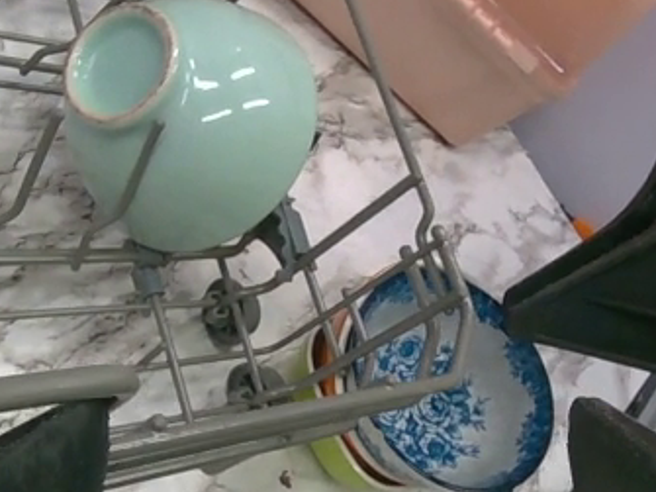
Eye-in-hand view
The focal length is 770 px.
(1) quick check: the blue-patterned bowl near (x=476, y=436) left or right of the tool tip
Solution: From what I can see, right.
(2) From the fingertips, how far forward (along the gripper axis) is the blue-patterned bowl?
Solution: 12.7cm in the pointing direction.
